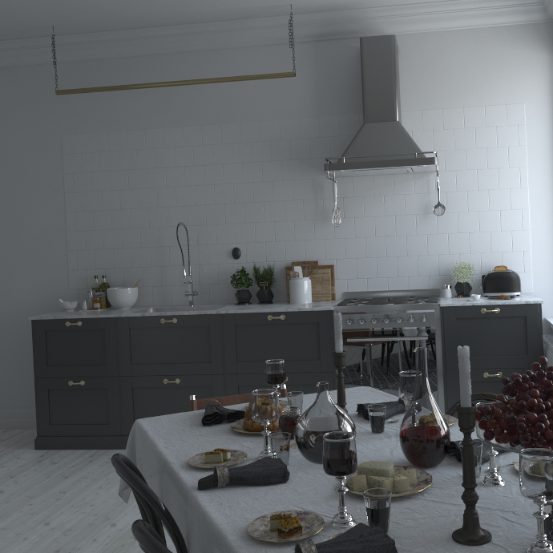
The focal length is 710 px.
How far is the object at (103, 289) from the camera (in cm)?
603.0
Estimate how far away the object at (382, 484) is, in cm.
190.5
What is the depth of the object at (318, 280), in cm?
583.8
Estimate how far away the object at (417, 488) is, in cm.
196.0
